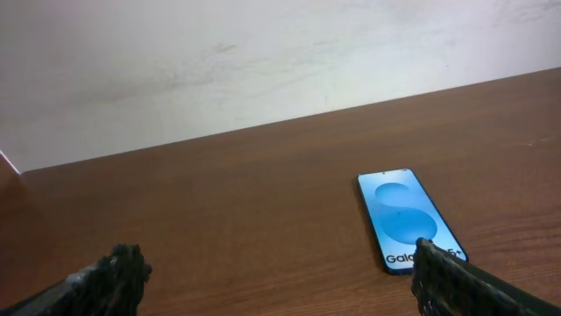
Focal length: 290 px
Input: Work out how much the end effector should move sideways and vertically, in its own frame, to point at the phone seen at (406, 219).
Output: 5.5 inches right; 5.0 inches down.
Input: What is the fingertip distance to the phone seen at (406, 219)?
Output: Approximately 10.4 inches.
